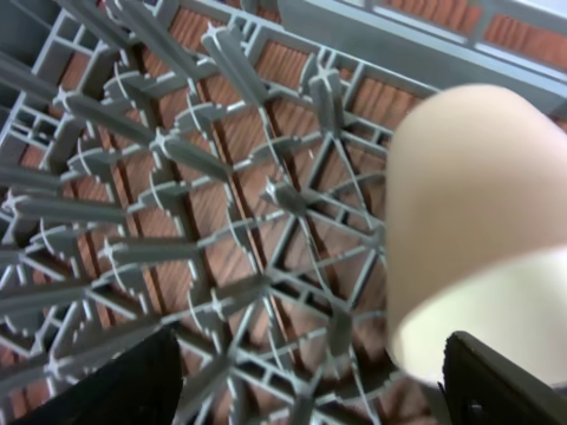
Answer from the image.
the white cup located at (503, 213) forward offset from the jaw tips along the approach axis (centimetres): 1.0
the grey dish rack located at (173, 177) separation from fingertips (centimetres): 18.5
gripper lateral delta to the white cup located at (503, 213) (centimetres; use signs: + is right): 4.5
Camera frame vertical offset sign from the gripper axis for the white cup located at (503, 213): up
